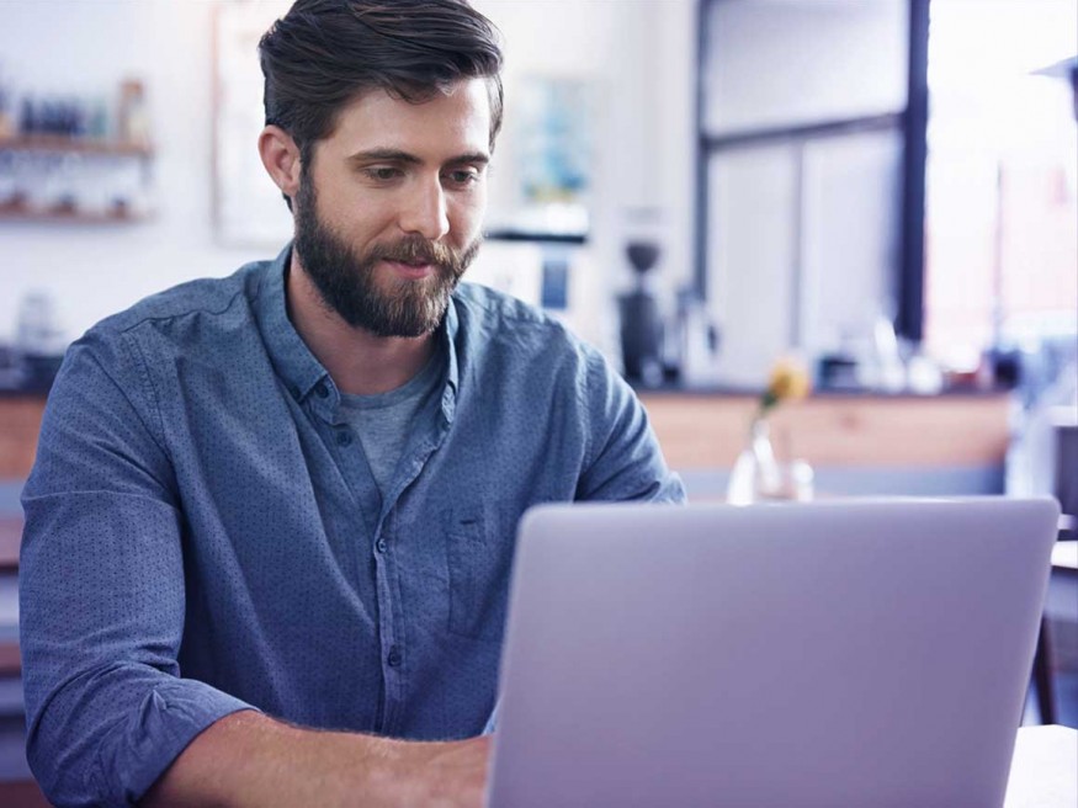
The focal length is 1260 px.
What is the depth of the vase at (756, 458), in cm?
255.1
